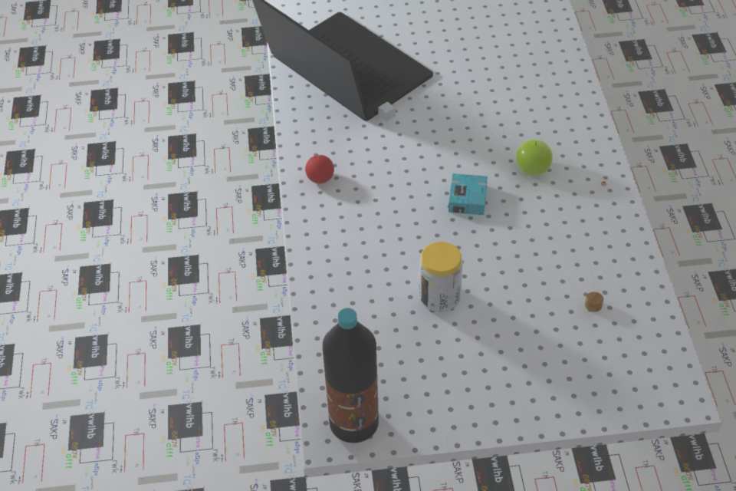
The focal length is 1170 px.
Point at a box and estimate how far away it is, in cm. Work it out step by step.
Position in the image: (468, 194)
Endpoints: (450, 192), (485, 195)
Size in pixels = √((485 - 450)² + (195 - 192)²) = 35 px
True size ≈ 7.2 cm
Distance = focal length × true size / size in pixels = 1170 × 7.2 / 35 = 240.7 cm
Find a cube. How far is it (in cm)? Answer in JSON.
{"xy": [386, 111], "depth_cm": 255.2}
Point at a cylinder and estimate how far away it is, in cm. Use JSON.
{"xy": [594, 301], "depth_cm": 220.4}
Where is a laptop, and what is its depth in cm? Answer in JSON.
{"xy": [336, 69], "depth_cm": 248.4}
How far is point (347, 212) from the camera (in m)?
2.40
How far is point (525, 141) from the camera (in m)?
2.44
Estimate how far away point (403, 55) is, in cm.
269.4
